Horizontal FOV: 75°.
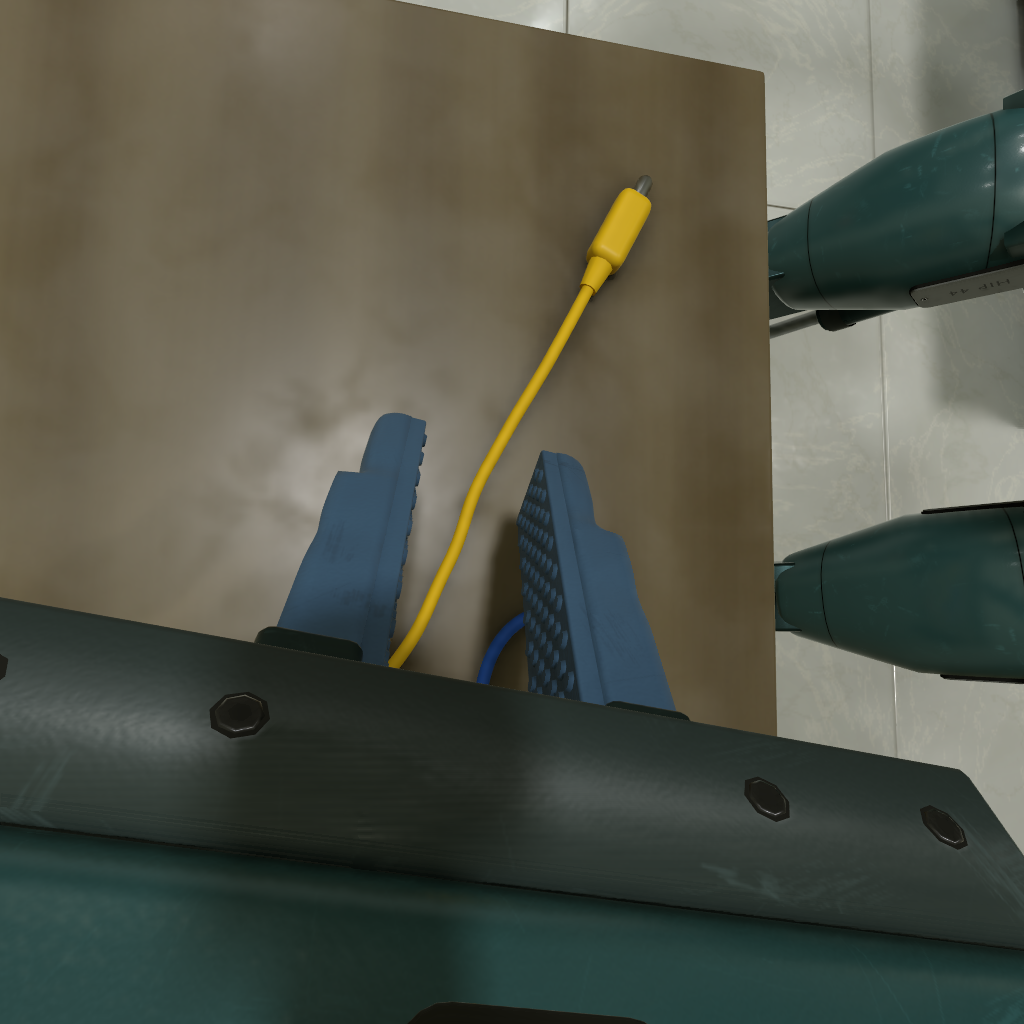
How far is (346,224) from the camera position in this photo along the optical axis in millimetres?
211

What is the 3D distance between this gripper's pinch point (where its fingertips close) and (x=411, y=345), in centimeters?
7.7

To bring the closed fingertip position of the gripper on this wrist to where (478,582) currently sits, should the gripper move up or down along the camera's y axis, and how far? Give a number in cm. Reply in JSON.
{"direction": "down", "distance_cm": 3.1}

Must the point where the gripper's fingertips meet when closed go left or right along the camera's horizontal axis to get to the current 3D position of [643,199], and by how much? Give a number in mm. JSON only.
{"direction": "right", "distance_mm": 53}

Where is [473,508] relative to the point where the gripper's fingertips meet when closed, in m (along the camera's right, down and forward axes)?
(-0.003, 0.008, 0.055)

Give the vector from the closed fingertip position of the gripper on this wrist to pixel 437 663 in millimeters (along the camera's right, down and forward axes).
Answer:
(-14, 56, 51)

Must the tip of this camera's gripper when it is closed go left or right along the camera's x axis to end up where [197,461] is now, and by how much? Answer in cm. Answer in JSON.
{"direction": "left", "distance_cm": 8.4}

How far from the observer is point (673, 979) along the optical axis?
0.157 ft

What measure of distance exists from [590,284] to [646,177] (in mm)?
45

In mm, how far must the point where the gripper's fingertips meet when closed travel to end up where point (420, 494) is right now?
59

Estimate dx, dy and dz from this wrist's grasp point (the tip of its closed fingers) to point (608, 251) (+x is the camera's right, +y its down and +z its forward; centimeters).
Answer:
(4.0, -7.6, 6.4)

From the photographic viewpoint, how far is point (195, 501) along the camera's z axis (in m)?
0.194

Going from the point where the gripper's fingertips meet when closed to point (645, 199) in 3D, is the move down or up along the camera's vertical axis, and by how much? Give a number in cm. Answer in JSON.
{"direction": "up", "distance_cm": 9.5}

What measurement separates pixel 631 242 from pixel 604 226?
1.0 centimetres

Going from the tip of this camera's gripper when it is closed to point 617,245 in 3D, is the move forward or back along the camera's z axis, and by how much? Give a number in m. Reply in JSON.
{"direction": "forward", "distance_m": 0.064}

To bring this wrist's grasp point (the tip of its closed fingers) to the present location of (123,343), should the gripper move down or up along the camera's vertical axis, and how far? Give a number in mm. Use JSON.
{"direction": "up", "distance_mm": 40}

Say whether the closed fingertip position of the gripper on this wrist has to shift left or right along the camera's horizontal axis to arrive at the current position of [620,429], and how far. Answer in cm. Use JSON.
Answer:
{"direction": "right", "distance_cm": 4.5}

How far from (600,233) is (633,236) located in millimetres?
11

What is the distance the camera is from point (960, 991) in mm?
53

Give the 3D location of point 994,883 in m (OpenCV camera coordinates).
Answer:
(0.047, 0.036, 0.065)
